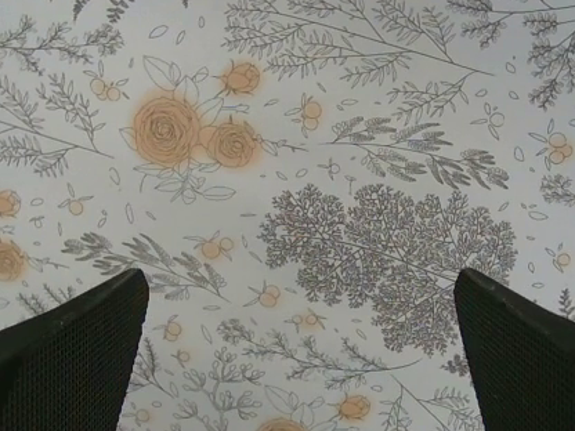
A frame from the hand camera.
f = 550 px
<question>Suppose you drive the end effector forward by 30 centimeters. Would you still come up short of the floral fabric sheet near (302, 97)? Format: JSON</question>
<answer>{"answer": false}</answer>
